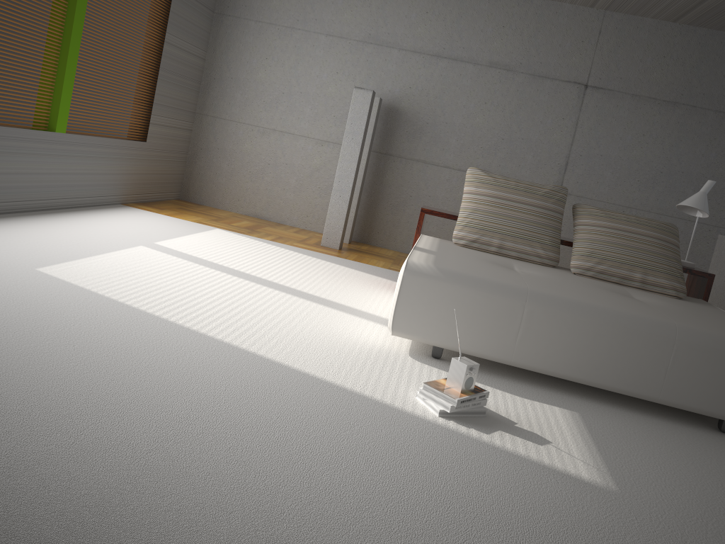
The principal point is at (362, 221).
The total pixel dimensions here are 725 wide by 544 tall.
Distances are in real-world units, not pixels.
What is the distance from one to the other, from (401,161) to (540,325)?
4.25m

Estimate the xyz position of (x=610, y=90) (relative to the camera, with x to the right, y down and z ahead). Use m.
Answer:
(2.76, -1.46, 6.95)

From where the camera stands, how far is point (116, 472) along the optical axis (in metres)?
1.77

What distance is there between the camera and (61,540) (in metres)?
1.45

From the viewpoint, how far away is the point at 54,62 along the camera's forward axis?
5052mm

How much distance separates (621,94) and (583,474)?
5.49 meters

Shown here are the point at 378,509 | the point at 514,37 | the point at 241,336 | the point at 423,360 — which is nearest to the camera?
the point at 378,509

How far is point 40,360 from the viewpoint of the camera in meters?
2.38

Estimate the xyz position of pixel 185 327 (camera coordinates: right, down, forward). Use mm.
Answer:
(-879, 525, 3113)

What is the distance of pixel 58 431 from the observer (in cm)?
192

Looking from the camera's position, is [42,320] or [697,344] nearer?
[42,320]

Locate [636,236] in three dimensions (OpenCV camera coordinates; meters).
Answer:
(1.98, 0.11, 4.51)

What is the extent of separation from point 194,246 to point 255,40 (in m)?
3.37

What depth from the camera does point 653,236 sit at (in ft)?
14.8

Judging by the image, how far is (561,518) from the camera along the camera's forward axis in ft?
6.74

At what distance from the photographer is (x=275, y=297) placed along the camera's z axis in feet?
13.4

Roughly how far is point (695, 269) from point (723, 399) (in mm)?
1775

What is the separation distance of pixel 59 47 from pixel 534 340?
433 cm

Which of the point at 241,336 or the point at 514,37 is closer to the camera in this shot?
the point at 241,336

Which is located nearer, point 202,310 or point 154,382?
point 154,382

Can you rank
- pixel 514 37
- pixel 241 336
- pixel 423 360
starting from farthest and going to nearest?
pixel 514 37, pixel 423 360, pixel 241 336

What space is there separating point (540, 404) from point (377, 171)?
4581mm

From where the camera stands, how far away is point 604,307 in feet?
10.9
